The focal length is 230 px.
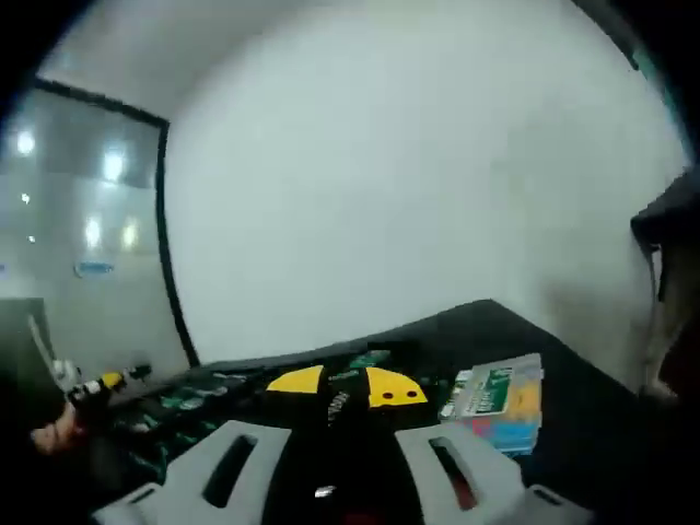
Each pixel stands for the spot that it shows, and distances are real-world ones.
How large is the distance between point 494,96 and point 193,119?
1.500m

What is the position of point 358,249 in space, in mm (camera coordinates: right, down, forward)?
(29, -33, 640)

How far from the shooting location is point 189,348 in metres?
0.922

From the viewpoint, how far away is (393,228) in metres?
0.606

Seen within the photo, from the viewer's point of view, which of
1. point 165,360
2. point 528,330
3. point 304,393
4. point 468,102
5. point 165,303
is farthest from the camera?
point 165,303

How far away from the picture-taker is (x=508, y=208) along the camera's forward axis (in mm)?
495

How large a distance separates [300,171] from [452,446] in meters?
0.762

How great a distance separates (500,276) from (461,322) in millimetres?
227

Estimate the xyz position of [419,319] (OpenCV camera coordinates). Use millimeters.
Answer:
(192, 156, 587)

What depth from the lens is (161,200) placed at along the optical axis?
38.97 inches

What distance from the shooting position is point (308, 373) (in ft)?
0.313

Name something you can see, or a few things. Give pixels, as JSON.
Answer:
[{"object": "black table", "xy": [569, 376]}]

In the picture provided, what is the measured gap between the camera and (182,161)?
96.4cm

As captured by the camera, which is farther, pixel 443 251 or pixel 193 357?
pixel 193 357

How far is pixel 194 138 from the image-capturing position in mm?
929

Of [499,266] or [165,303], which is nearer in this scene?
[499,266]

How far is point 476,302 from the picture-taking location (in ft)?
1.672

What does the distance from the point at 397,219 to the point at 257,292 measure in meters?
0.530
